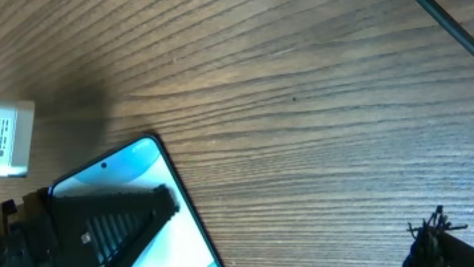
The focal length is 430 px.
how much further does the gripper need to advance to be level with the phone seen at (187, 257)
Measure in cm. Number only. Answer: 15
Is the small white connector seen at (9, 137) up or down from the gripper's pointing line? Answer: down
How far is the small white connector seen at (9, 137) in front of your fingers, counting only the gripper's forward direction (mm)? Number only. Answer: 121
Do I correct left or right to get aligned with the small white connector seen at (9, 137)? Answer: left
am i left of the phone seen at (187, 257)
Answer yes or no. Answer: no
